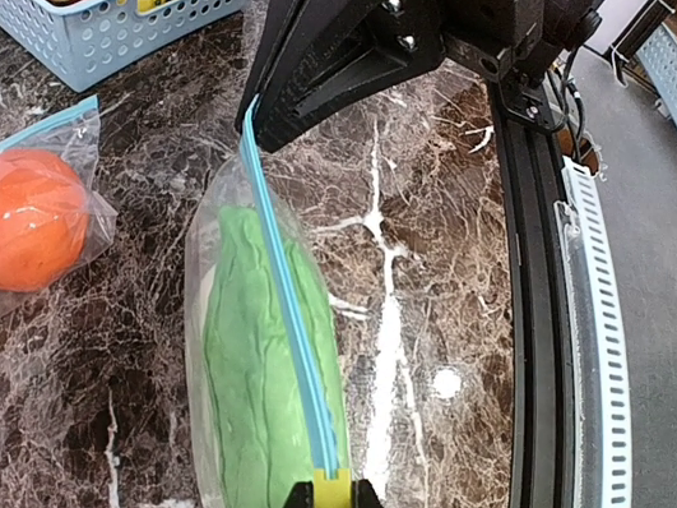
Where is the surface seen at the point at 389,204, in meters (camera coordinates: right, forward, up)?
(0.036, 0.308, 0.035)

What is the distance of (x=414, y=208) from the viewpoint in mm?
313

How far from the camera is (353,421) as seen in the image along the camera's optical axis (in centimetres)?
23.0

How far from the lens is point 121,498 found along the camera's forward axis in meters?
0.18

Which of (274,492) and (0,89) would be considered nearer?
(274,492)

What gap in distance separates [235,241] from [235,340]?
0.03 metres

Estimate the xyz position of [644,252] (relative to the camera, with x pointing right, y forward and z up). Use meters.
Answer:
(0.321, 0.382, 0.004)

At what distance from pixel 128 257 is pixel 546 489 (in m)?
0.30

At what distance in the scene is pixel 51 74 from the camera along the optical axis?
0.922 feet

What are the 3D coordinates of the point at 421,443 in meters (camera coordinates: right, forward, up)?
(0.049, 0.234, -0.109)

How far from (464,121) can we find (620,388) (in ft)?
0.89

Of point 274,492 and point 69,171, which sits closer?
point 274,492

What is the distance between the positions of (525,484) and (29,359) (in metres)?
0.31

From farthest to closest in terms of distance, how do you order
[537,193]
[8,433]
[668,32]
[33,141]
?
1. [668,32]
2. [537,193]
3. [33,141]
4. [8,433]

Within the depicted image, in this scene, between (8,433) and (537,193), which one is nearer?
(8,433)

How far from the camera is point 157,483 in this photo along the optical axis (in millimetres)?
185

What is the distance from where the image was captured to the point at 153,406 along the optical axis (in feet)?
0.67

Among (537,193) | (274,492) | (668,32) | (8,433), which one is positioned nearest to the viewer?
(274,492)

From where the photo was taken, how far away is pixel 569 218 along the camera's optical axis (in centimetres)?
36.0

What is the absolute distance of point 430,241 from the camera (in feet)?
0.99

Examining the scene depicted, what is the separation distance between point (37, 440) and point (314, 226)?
210mm

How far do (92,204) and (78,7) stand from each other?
0.14m

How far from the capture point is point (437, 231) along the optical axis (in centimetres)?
30.9
